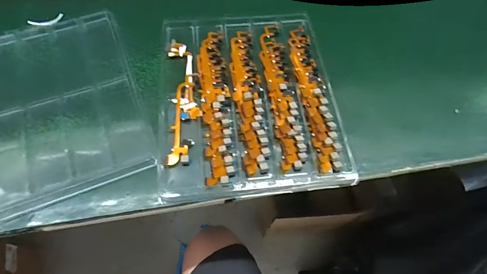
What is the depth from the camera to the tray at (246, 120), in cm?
37.2
